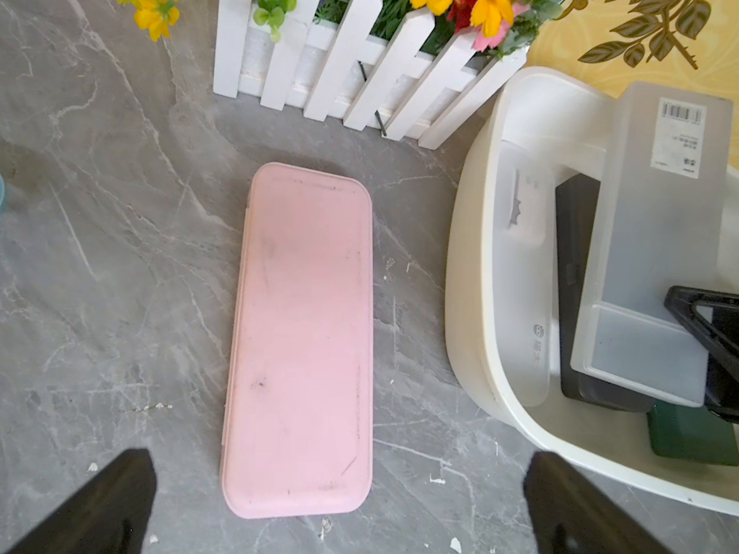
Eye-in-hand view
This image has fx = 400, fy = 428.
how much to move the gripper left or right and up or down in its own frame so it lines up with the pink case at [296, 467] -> left by 0.021 m and down by 0.118 m
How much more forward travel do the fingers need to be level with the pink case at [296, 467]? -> approximately 0.087 m
